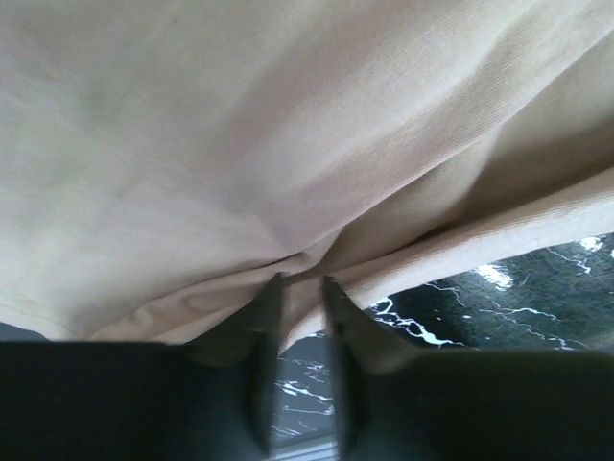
Input: Could you work out how far sideways the hand needs to shift to line up with the tan cloth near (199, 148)? Give it in inches.
Output: left: 1.5in
Input: The tan cloth: how far in front of the fingers, along the direction the hand points? Give it in inches.
Output: about 1.0in
